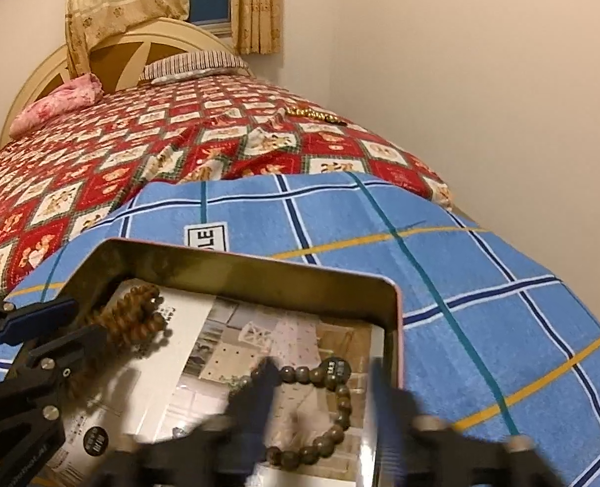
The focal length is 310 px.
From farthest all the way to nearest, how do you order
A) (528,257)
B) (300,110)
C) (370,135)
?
(300,110) > (370,135) > (528,257)

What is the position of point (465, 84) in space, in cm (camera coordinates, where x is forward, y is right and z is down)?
(104.8, 69.3, -72.8)

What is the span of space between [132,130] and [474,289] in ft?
2.479

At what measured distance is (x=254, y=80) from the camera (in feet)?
4.633

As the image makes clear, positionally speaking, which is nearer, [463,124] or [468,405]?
[468,405]

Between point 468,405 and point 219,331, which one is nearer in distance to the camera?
point 468,405

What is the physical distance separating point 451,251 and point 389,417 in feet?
0.607

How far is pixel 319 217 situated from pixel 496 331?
170mm

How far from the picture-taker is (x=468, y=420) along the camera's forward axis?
0.413 feet

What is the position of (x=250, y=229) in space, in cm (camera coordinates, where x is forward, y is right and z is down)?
(25.3, -4.2, -1.3)

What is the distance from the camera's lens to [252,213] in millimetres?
268

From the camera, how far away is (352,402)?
14.0cm

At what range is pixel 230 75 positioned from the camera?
5.108ft

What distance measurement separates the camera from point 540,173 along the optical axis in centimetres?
83.4

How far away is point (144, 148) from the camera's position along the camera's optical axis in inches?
17.58

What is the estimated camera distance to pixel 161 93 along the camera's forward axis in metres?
1.180

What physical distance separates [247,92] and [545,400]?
1.048 m

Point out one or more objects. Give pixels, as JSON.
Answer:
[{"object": "grey stone bead bracelet", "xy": [313, 411]}]
